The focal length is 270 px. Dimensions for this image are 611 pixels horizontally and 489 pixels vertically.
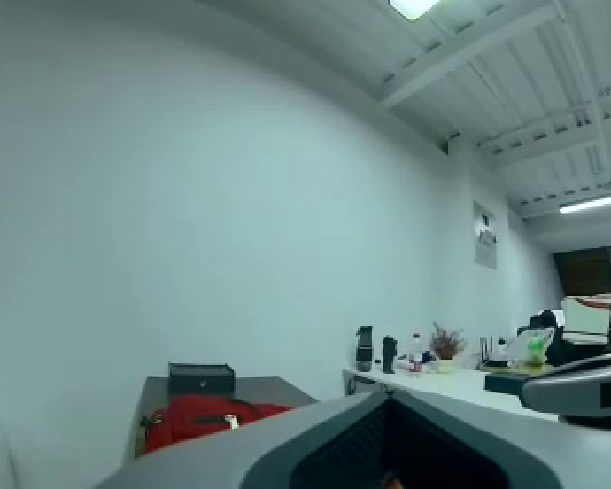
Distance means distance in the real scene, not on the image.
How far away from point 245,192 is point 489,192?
7.697 ft

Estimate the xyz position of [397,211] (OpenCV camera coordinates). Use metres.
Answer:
(0.657, -0.247, 1.853)

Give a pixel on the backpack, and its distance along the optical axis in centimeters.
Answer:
(206,419), 42.1 centimeters

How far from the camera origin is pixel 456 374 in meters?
1.139

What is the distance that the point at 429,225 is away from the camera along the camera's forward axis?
2013 mm

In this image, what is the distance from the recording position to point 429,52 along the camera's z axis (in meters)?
1.545

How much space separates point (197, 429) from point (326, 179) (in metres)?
1.411

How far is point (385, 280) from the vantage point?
5.512ft

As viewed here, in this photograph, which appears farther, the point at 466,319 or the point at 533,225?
the point at 533,225

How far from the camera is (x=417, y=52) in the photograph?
1594 millimetres

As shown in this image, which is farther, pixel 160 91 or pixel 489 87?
pixel 489 87

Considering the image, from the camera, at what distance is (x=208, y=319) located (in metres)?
1.159

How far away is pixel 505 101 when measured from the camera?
5.646ft

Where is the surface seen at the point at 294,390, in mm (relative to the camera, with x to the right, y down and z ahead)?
(-66, 599, 1030)

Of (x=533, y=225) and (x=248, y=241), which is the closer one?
(x=248, y=241)

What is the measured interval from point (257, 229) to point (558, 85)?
2.468 meters

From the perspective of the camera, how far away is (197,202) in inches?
48.26

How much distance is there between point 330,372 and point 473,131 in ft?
8.230
